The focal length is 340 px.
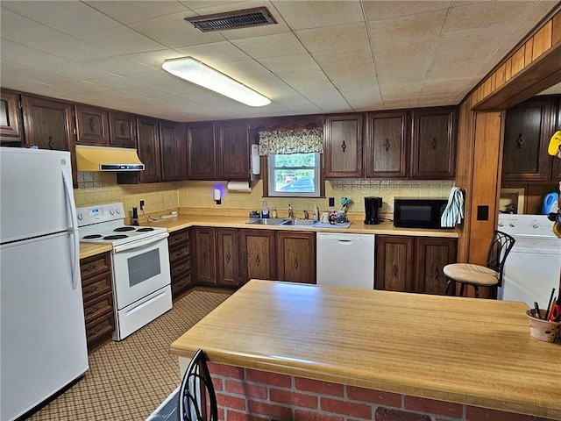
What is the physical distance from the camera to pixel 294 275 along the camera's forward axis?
162 inches

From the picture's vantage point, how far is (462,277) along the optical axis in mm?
2789

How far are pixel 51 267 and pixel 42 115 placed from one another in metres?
1.39

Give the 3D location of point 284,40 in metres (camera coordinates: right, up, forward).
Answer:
(0.02, 0.88, 1.77)

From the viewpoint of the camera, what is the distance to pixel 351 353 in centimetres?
117

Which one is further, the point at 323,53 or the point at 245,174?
the point at 245,174

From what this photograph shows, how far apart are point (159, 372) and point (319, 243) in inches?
81.7

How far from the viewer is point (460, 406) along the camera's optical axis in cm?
108

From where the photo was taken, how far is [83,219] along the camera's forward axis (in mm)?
3447

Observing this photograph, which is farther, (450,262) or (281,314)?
(450,262)

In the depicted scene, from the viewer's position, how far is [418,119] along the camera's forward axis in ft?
12.4

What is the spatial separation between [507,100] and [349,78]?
48.1 inches

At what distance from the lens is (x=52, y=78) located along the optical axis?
2.40 metres

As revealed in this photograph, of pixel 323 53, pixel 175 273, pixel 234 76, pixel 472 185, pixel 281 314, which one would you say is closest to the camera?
pixel 281 314

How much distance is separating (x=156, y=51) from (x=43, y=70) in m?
0.91

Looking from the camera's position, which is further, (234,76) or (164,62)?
(234,76)

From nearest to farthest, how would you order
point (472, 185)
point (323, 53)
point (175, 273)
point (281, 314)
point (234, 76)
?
point (281, 314)
point (323, 53)
point (234, 76)
point (472, 185)
point (175, 273)

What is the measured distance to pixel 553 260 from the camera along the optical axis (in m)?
2.95

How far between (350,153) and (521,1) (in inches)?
106

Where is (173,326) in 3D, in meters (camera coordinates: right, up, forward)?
(-1.09, -1.19, 3.49)

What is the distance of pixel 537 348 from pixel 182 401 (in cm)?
116

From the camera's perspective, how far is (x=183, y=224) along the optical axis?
14.0 feet

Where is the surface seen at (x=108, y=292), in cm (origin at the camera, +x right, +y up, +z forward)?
(-155, -74, 308)
